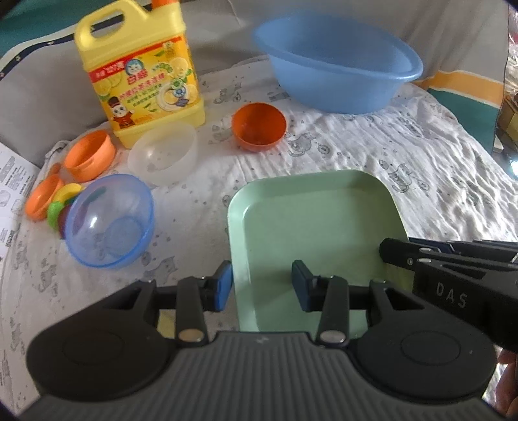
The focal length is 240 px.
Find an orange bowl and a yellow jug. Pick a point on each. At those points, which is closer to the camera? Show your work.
Orange bowl: pixel (258, 123), depth ~ 29.9 cm
Yellow jug: pixel (139, 67), depth ~ 24.4 cm
Comparison: 24.4 < 29.9
Closer to the camera: yellow jug
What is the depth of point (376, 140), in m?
0.293
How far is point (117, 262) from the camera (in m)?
0.182
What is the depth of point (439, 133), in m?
0.294
